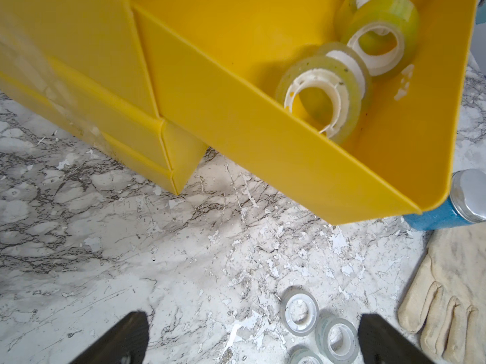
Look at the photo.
the yellow-green tape roll at (317,72) lateral position vs fingertips: Right 36 mm
forward gap from the jaw tips along the gripper's axis to the cream glove: 157 mm
gripper lateral delta to the cream glove: Right 278 mm
gripper advance to level with the yellow-green tape roll at (317,72): 77 mm
Image-frame vertical shift to point the fingers at the yellow-green tape roll at (317,72): Up
